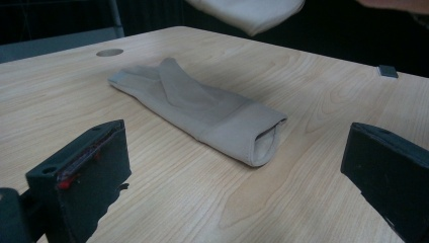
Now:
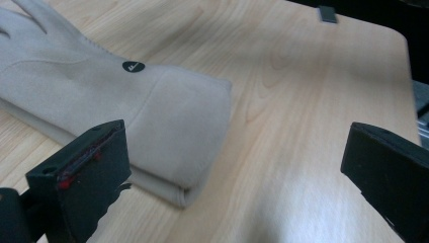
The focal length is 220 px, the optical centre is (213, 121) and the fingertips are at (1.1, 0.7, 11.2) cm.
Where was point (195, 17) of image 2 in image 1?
[268, 67]
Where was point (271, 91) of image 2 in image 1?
[329, 116]
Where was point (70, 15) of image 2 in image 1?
[181, 61]
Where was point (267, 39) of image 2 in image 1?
[328, 84]
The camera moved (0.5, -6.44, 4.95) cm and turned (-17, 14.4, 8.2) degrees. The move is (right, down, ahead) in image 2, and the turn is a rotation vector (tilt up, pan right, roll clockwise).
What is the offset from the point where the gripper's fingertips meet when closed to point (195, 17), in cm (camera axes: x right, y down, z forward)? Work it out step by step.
Match in image 1: (268, 67)
Lens distortion: small
With the camera's turn undone = (268, 67) rotated by (17, -14.4, -8.2) degrees = (201, -12)
Disparity in y = -12 − 17 = -29 px
Pixels from centre = -12 − 121 = -133 px
Depth = (focal length × move down − pixels from centre × move ahead) / disparity = (220 × (-6.44) − (-133) × 4.95) / (-29) = (-1416.8 − (-658.35)) / (-29) = -758.45 / (-29) = 26.2 cm
Right of the camera = (x − centre x) × depth / focal length = (195 − 213) × 26.2 / 220 = -2.1 cm
Down from the camera = (y − centre y) × depth / focal length = (17 − 121) × 26.2 / 220 = -12.4 cm
Offset = (right, down, depth) − fingertips = (-2.1, -12.4, 26.2) − (1.1, 0.7, 11.2) = (-3.2, -13.1, 15.0) cm
Between the fingers? no
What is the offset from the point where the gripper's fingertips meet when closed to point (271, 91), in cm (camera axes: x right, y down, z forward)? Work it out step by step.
Match in image 1: (329, 116)
Lens distortion: small
With the camera's turn undone = (329, 116) rotated by (17, -14.4, -8.2) degrees = (264, 39)
Disparity in y = 39 − 91 = -52 px
Pixels from centre = 39 − 121 = -82 px
Depth = (focal length × move down − pixels from centre × move ahead) / disparity = (220 × (-6.44) − (-82) × 4.95) / (-52) = (-1416.8 − (-405.9)) / (-52) = -1010.9 / (-52) = 19.4 cm
Right of the camera = (x − centre x) × depth / focal length = (271 − 213) × 19.4 / 220 = 5.1 cm
Down from the camera = (y − centre y) × depth / focal length = (91 − 121) × 19.4 / 220 = -2.6 cm
Offset = (right, down, depth) − fingertips = (5.1, -2.6, 19.4) − (1.1, 0.7, 11.2) = (4.0, -3.3, 8.2) cm
Between the fingers? no
